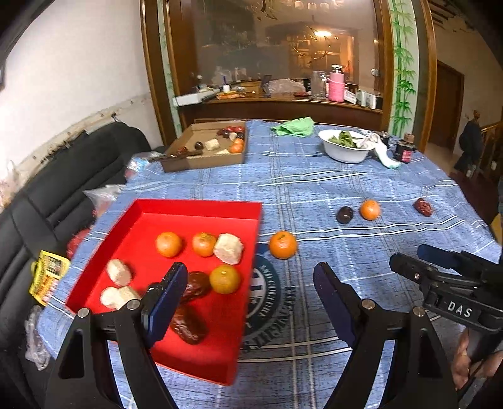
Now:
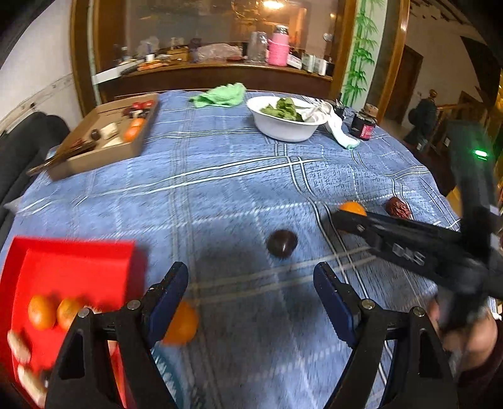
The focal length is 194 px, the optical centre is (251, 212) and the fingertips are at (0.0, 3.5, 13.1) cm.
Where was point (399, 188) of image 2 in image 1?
[425, 193]
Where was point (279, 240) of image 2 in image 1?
[342, 212]
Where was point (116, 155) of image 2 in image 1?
[227, 161]
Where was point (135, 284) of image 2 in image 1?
[259, 229]
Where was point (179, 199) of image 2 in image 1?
[282, 190]
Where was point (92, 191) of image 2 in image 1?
[209, 182]
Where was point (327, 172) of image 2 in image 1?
[373, 181]
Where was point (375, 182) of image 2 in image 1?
[406, 188]
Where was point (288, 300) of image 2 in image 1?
[348, 244]
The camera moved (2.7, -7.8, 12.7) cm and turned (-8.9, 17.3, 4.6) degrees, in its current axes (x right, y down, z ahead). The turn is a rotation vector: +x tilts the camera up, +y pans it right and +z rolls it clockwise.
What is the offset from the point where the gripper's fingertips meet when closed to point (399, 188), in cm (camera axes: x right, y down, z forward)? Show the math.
In image 1: (425, 193)
Lens distortion: too large to triangulate
Depth by eye ≈ 23.7 cm
Right of the camera ≈ 23.3 cm
Down from the camera ≈ -3.8 cm
Offset = (right, down, depth) - fingertips = (23.3, -3.8, 23.7) - (0.0, 3.5, 13.1) = (23.3, -7.3, 10.6) cm
Is that point where the fingertips would close? no
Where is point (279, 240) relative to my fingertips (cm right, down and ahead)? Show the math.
In image 1: (342, 212)
Lens distortion: small
With the camera's turn undone = (342, 212) rotated by (8.9, -17.3, -4.6) degrees = (277, 178)
Disparity in y = 178 - 240 = -62 px
Pixels from centre = 178 - 212 = -34 px
Depth = (focal length × move down - pixels from centre × move ahead) / disparity = (194 × (-7.8) - (-34) × 12.7) / (-62) = (-1513.2 - (-431.8)) / (-62) = -1081.4 / (-62) = 17.4 cm
Right of the camera = (x - centre x) × depth / focal length = (279 - 251) × 17.4 / 194 = 2.5 cm
Down from the camera = (y - centre y) × depth / focal length = (240 - 212) × 17.4 / 194 = 2.5 cm
Offset = (right, down, depth) - fingertips = (2.5, 2.5, 17.4) - (0.0, 3.5, 13.1) = (2.5, -1.0, 4.3) cm
Is that point where the fingertips would close? no
